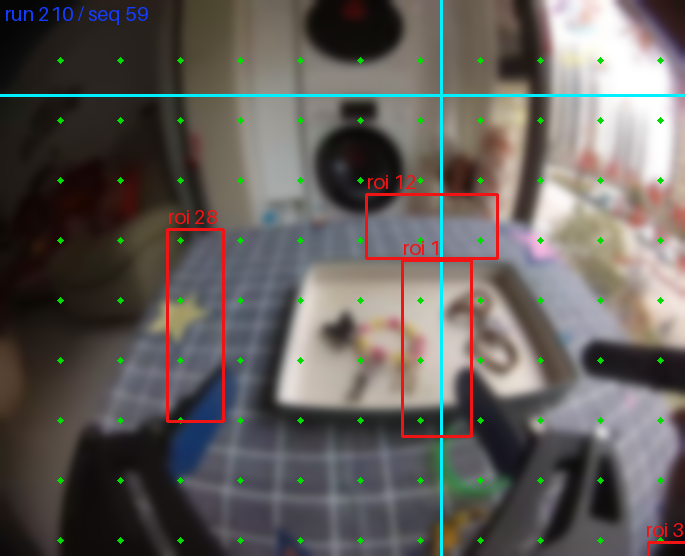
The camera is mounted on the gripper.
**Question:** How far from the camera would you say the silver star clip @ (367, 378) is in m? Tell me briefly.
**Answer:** Depth: 0.233 m.

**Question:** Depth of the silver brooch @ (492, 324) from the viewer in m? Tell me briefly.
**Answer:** Estimated at 0.264 m.

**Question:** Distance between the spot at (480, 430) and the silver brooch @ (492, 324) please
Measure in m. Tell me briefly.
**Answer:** Around 0.222 m.

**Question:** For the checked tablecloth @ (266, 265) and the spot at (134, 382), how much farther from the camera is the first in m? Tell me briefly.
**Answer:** 0.182 m behind.

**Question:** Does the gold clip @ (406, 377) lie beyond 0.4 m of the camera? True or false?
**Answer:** False

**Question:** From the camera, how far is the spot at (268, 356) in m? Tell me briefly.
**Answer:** About 0.269 m from the camera.

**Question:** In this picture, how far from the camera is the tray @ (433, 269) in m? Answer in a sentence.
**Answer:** I'd say 0.347 m.

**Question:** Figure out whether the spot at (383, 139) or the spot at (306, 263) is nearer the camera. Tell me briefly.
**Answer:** Going with the spot at (306, 263).

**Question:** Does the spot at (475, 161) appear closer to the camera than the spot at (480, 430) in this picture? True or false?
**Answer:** False

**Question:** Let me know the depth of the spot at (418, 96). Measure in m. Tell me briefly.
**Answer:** Roughly 1.151 m.

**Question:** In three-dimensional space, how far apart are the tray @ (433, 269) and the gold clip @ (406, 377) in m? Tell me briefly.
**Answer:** Just about 0.169 m.

